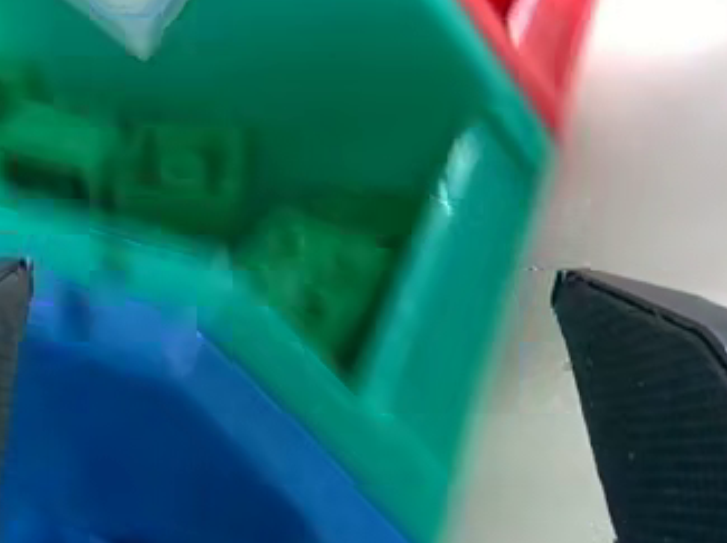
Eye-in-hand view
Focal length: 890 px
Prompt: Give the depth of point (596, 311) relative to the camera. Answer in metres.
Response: 0.099

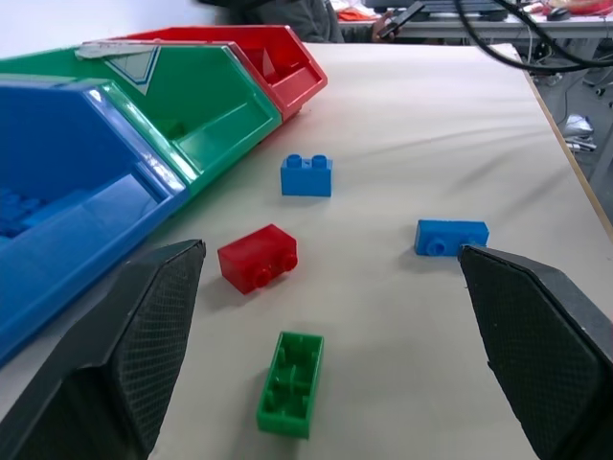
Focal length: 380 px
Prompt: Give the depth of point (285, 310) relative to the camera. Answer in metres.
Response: 0.166

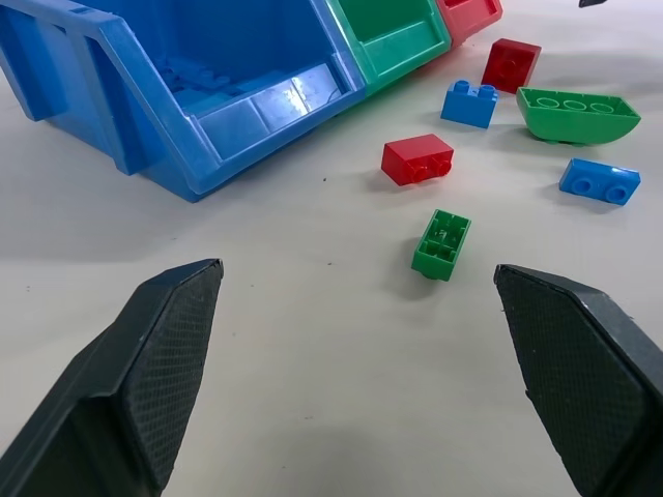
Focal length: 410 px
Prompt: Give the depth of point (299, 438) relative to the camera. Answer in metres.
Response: 0.117

